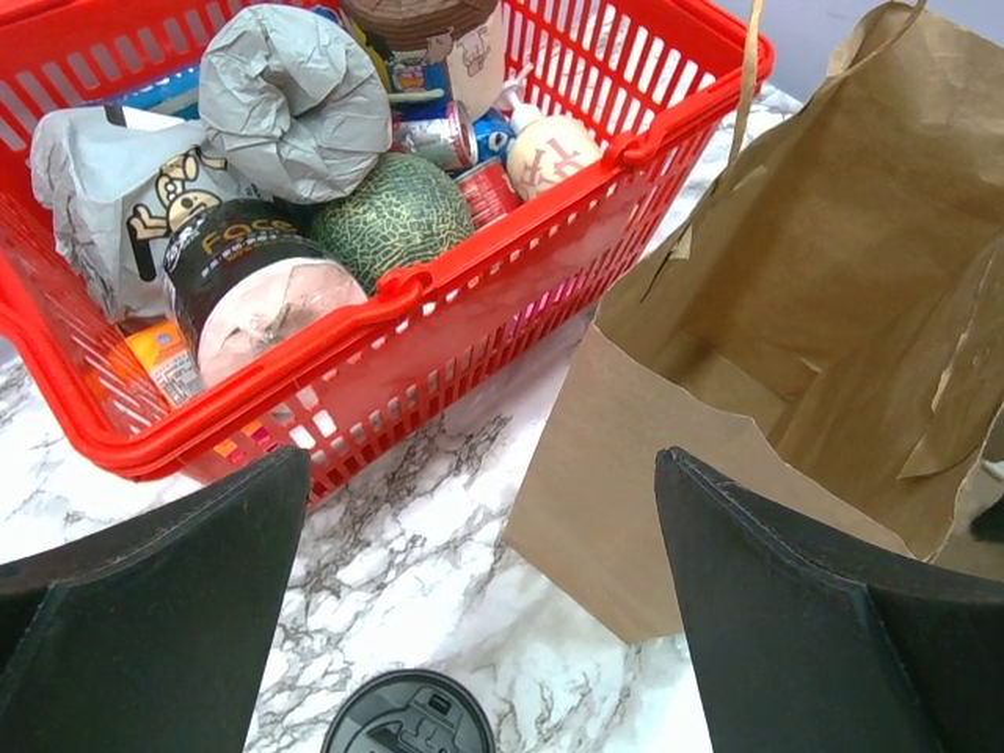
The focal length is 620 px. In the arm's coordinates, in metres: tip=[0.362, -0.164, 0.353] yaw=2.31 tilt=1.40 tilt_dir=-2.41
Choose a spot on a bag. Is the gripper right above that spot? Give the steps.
Bag: pixel (816, 314)
Where the gripper would land: (472, 646)
Error right in the picture ≈ 0.247 m
Error up in the picture ≈ 0.212 m
Picture right, in the arm's axes = (cos(yaw), sin(yaw)) = (cos(2.31), sin(2.31)) = (-0.674, 0.739)
Picture up, in the arm's axes = (-sin(yaw), cos(yaw)) = (-0.739, -0.674)
Move = error right · picture right + error up · picture up = 0.247 · (-0.674, 0.739) + 0.212 · (-0.739, -0.674) = (-0.323, 0.040) m
Target = tip + move = (0.362, -0.164) + (-0.323, 0.040) = (0.039, -0.124) m
Distance to move = √((-0.323)² + 0.040²) = 0.325 m
Lined up (within 0.02 m)? 0.325 ≥ 0.02, so no
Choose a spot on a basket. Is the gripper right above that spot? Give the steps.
Basket: pixel (424, 330)
Where the gripper would land: (472, 646)
Error right in the picture ≈ -0.031 m
Error up in the picture ≈ 0.145 m
Picture right, in the arm's axes = (cos(yaw), sin(yaw)) = (cos(2.31), sin(2.31)) = (-0.674, 0.739)
Picture up, in the arm's axes = (-sin(yaw), cos(yaw)) = (-0.739, -0.674)
Move = error right · picture right + error up · picture up = -0.031 · (-0.674, 0.739) + 0.145 · (-0.739, -0.674) = (-0.086, -0.121) m
Target = tip + move = (0.362, -0.164) + (-0.086, -0.121) = (0.276, -0.285) m
Distance to move = √((-0.086)² + (-0.121)²) = 0.148 m
Lined up (within 0.02 m)? 0.148 ≥ 0.02, so no
